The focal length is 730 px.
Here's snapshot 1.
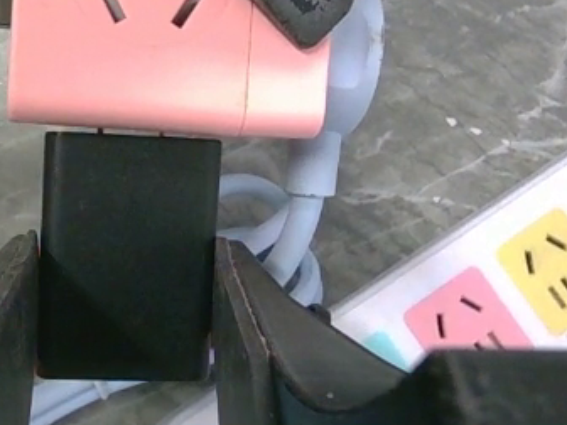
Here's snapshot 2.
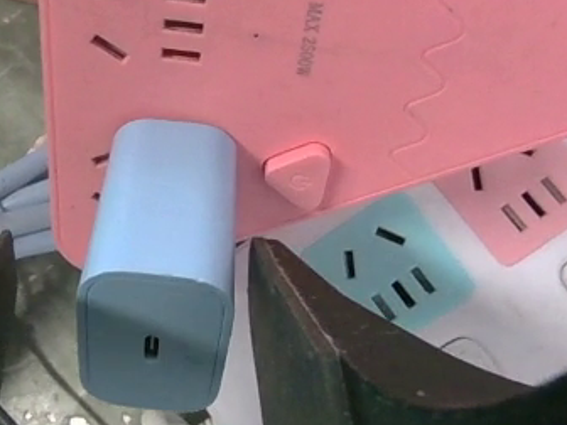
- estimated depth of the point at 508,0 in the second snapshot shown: 13.2 cm
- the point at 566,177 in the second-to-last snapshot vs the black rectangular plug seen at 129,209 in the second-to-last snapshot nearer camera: The black rectangular plug seen at 129,209 in the second-to-last snapshot
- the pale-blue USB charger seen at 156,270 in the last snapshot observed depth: 12.0 cm
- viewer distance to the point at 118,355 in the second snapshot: 13.1 cm
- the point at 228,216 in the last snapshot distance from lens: 13.4 cm
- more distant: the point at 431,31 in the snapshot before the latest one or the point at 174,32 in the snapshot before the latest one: The point at 431,31 in the snapshot before the latest one
